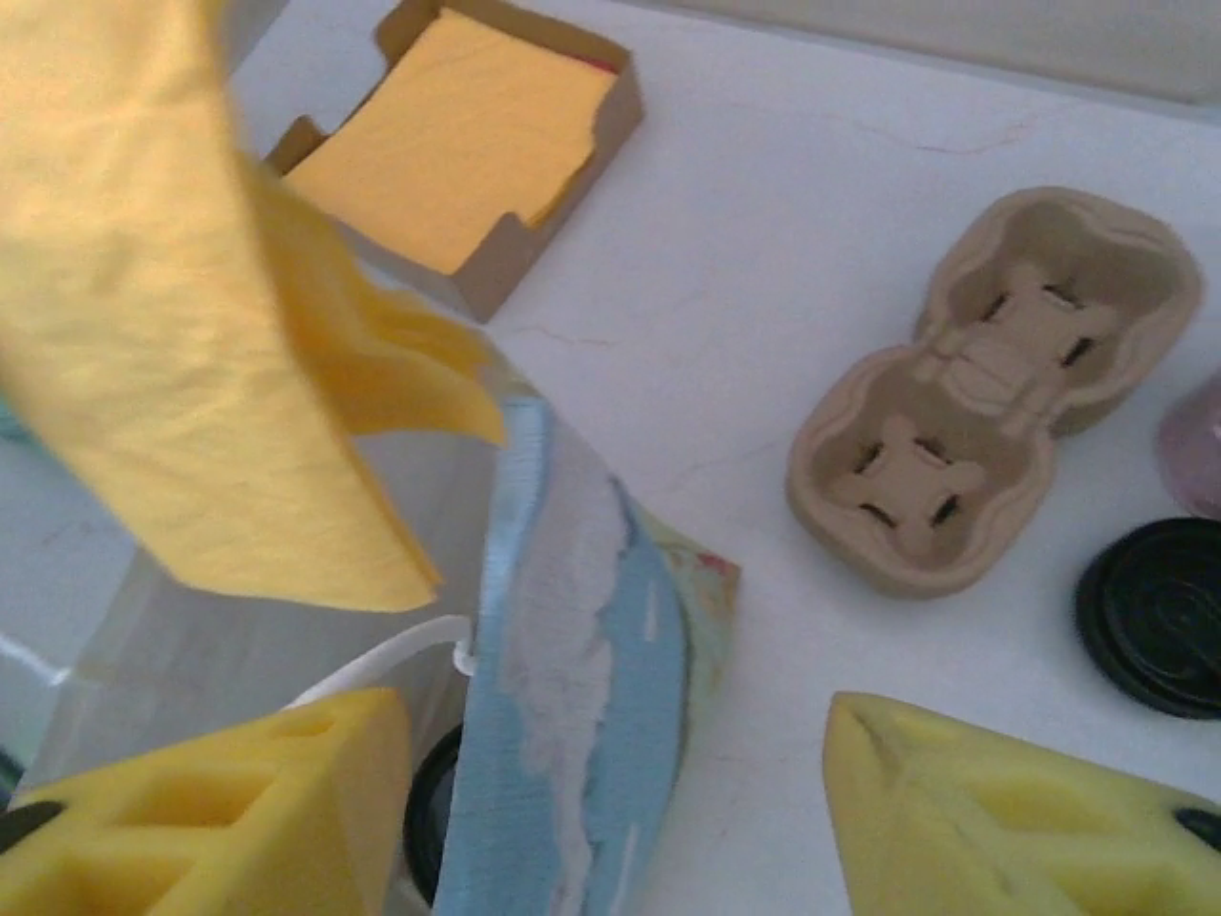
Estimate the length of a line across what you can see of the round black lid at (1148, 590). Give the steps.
Actual size ≈ 8.2 cm
Endpoints: (1148, 525), (1148, 705)
Size in pixels = 705 - 525 = 180 px
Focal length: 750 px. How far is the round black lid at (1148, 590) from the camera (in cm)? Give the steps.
Depth = focal length · actual size / size in pixels = 750 · 8.2 / 180 = 34.2 cm
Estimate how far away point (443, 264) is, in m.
0.516
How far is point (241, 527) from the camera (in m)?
0.165
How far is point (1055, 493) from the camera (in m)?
0.408
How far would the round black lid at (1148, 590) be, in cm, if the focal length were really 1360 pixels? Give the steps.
Depth = focal length · actual size / size in pixels = 1360 · 8.2 / 180 = 62.0 cm
